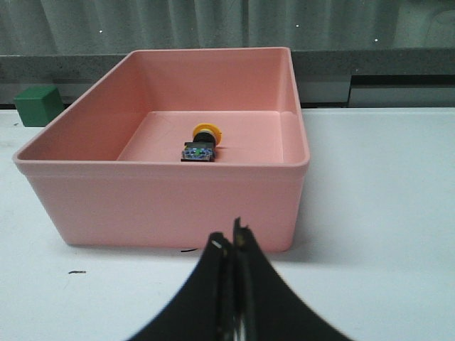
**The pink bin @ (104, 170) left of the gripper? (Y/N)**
Y

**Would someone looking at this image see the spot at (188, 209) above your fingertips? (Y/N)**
Y

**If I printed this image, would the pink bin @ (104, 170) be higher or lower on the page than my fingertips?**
higher

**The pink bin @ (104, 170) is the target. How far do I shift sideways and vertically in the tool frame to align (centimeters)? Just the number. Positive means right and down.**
(-9.9, 3.3)

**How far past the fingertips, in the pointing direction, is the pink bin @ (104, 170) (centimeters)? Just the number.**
15.9

